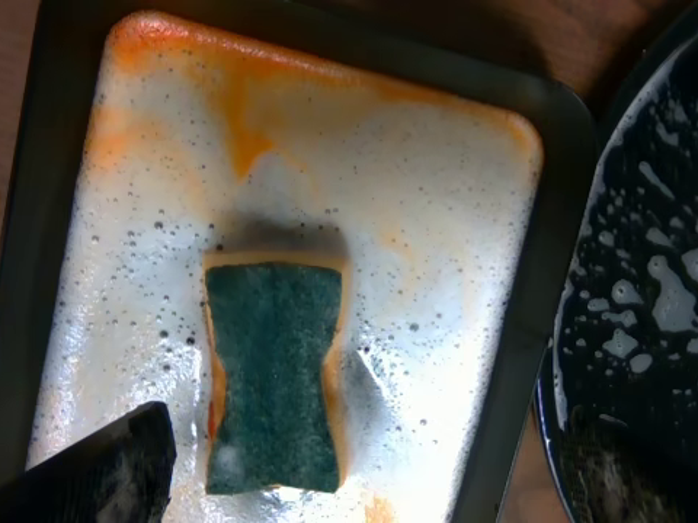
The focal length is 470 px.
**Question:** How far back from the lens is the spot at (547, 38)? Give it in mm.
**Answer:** 199 millimeters

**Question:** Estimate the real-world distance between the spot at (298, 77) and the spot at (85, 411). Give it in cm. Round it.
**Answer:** 15 centimeters

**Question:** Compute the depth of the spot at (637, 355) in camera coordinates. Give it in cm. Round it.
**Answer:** 22 centimeters

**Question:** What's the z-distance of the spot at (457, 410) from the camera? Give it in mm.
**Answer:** 198 millimeters

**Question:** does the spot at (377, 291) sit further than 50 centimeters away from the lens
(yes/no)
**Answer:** no

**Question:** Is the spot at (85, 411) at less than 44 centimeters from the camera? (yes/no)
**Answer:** yes

